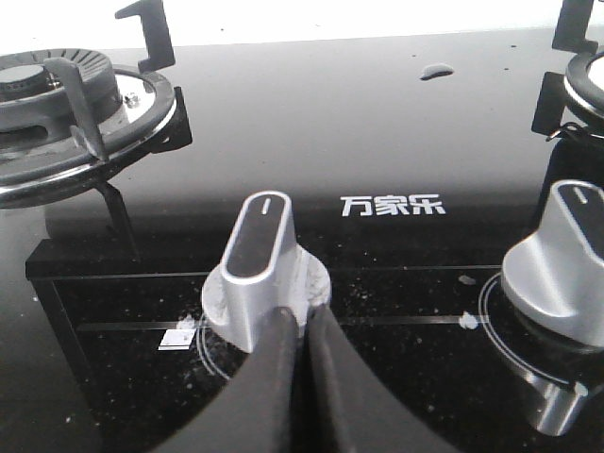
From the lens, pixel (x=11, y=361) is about 16.3cm away.
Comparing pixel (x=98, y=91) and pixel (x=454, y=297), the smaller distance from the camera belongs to pixel (x=454, y=297).
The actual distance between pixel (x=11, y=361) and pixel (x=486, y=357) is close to 16.1cm.
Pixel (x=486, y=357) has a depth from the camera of 15.2cm.
